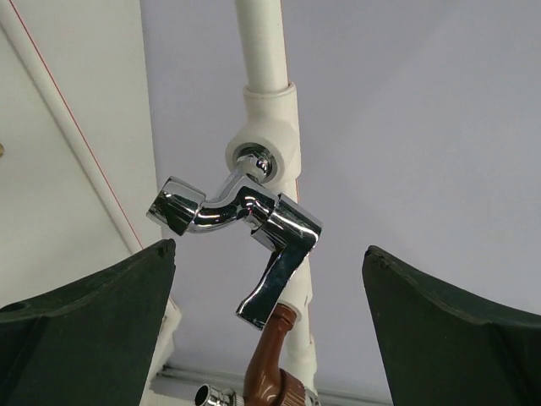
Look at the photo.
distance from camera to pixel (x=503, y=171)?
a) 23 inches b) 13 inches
a
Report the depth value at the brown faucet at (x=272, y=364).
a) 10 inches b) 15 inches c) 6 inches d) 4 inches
a
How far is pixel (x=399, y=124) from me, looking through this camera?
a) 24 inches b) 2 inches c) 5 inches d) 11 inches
a
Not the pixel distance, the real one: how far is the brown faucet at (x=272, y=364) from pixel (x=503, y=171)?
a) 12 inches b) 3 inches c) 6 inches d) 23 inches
d
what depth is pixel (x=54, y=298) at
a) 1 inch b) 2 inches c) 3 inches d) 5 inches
c
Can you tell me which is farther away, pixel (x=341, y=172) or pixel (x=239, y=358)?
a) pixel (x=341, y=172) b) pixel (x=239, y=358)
b
